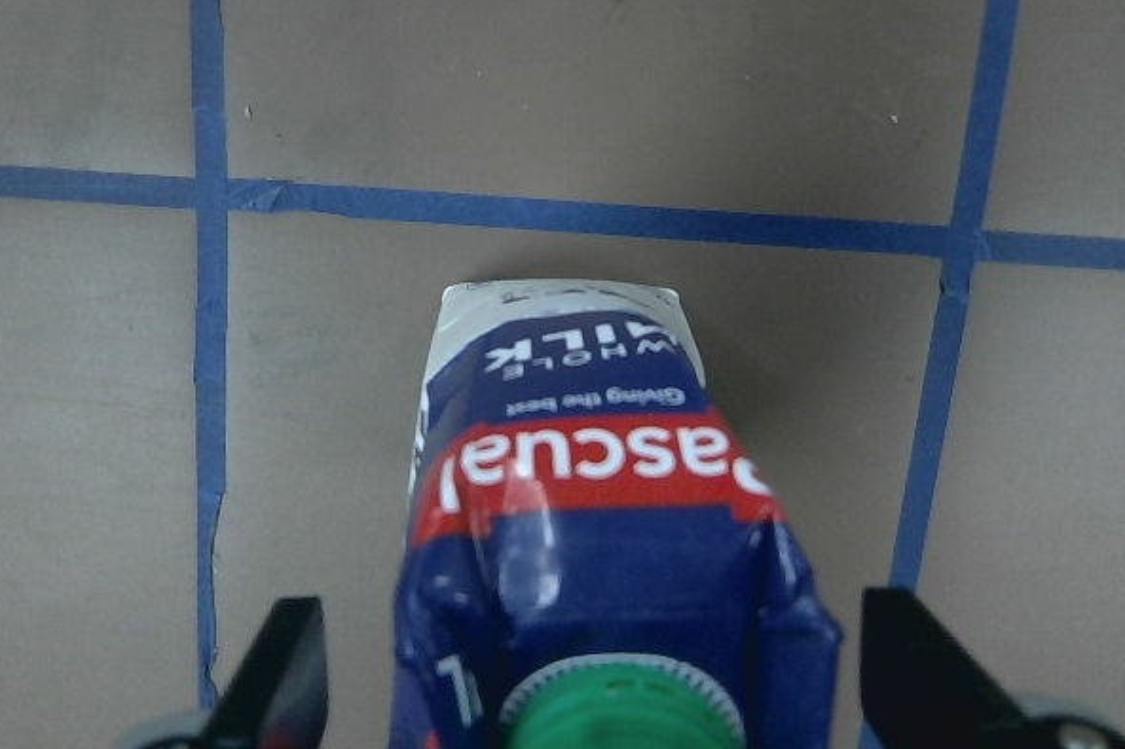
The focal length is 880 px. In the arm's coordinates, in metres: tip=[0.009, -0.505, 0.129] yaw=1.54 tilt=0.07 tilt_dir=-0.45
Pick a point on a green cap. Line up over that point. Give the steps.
Green cap: pixel (642, 700)
Where the gripper would land: (570, 409)
Offset right in the picture ≈ 0.003 m
Offset up in the picture ≈ 0.019 m (as if seen from straight overhead; perspective puts the point's pixel below the landing spot)
Picture right, in the arm's axes = (cos(yaw), sin(yaw)) = (cos(1.54), sin(1.54)) = (0.031, 1.000)
Picture up, in the arm's axes = (-sin(yaw), cos(yaw)) = (-1.000, 0.031)
Move = offset right × picture right + offset up × picture up = 0.003 × (0.031, 1.000) + 0.019 × (-1.000, 0.031) = (-0.019, 0.004) m
Goal = tip + move = (0.009, -0.505) + (-0.019, 0.004) = (-0.010, -0.501) m
Distance to move = √((-0.019)² + 0.004²) = 0.019 m
Lined up before moving (within 0.02 m)? 0.019 < 0.02, so yes
